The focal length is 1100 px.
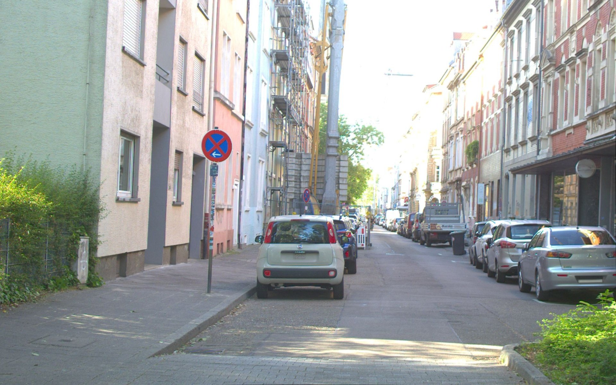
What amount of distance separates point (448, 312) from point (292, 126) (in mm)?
41577

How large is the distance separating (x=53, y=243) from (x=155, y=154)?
6957 mm

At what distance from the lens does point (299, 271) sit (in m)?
19.8

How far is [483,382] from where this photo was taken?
1012 cm

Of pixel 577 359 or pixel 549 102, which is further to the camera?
pixel 549 102

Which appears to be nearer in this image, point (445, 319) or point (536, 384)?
point (536, 384)

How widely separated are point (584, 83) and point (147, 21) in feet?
74.1

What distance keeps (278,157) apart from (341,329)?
37.9m

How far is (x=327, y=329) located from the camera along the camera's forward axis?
15122mm

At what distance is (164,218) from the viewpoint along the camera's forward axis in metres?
25.9

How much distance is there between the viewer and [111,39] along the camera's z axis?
750 inches

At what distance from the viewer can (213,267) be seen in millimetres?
26867

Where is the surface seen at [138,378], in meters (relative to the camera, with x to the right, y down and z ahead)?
(-1.47, 1.65, 9.65)

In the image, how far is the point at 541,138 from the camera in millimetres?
48536

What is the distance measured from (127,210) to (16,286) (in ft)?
19.7

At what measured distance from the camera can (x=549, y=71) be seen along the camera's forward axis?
47776 millimetres

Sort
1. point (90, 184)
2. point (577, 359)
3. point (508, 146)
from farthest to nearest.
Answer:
1. point (508, 146)
2. point (90, 184)
3. point (577, 359)

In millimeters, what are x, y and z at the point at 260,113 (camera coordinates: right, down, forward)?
(-1818, -2991, 43987)

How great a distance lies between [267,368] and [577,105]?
31930 millimetres

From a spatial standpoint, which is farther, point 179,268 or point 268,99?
point 268,99

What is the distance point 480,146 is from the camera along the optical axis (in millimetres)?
72203

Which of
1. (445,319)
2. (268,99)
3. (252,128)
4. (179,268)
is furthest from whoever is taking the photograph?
(268,99)

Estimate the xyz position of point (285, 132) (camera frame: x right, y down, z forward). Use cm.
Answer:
(-110, -295, 5772)
